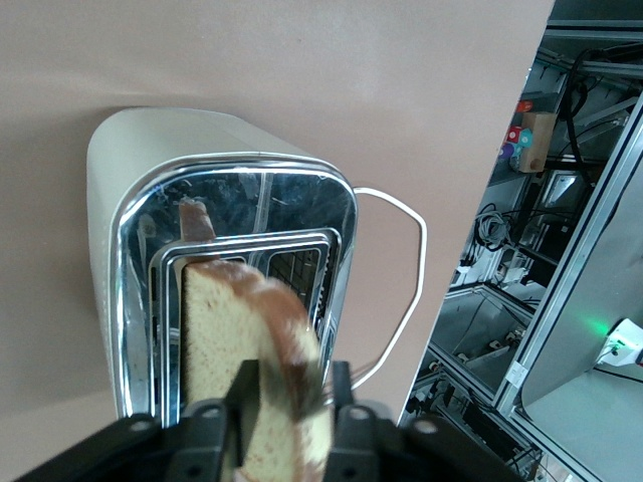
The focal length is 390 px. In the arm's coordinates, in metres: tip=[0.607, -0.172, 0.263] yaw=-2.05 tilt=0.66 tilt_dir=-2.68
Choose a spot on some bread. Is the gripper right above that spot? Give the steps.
Bread: at (242, 315)
Spot straight below the gripper: (298, 384)
Gap right in the image ≈ -0.011 m
Gap up in the image ≈ 0.021 m
Image right, in the arm's axes = (cos(yaw), sin(yaw)) = (cos(-2.05), sin(-2.05)) = (-0.461, -0.887)
Image up, in the arm's axes = (-sin(yaw), cos(yaw)) = (0.887, -0.461)
Move = gap right × image right + gap up × image up = -0.011 × (-0.461, -0.887) + 0.021 × (0.887, -0.461) = (0.024, 0.000) m
Goal = tip + move = (0.607, -0.172) + (0.024, 0.000) = (0.631, -0.172) m
Distance to move = √(0.024² + 0.000²) = 0.024 m
Lined up (within 0.02 m)? 0.024 ≥ 0.02, so no
